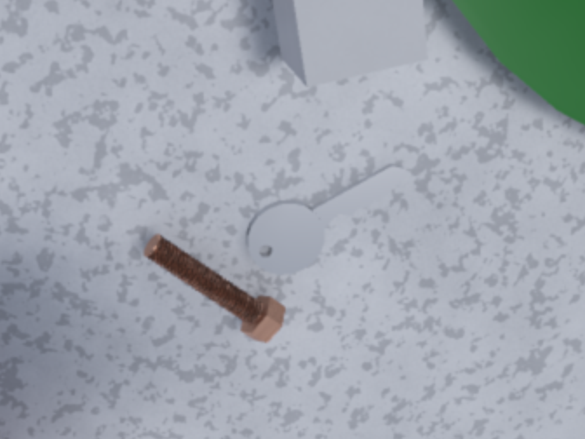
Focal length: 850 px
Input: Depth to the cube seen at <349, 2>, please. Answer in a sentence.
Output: Judging by eye, the cube seen at <349, 2> is 19.9 cm from the camera.
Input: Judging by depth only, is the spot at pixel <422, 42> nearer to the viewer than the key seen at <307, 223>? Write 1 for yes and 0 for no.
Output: 1
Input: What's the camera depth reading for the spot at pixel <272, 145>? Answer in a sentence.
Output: The estimated depth of the spot at pixel <272, 145> from the camera is 24.1 cm.
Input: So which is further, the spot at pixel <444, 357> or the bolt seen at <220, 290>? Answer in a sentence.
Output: Of the pair the spot at pixel <444, 357> and the bolt seen at <220, 290>, the one farther out is the spot at pixel <444, 357>.
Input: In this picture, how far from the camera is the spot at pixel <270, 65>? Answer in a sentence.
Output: The depth at the spot at pixel <270, 65> is 23.1 cm.
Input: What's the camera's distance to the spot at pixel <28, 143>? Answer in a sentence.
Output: Judging by eye, the spot at pixel <28, 143> is 22.5 cm from the camera.
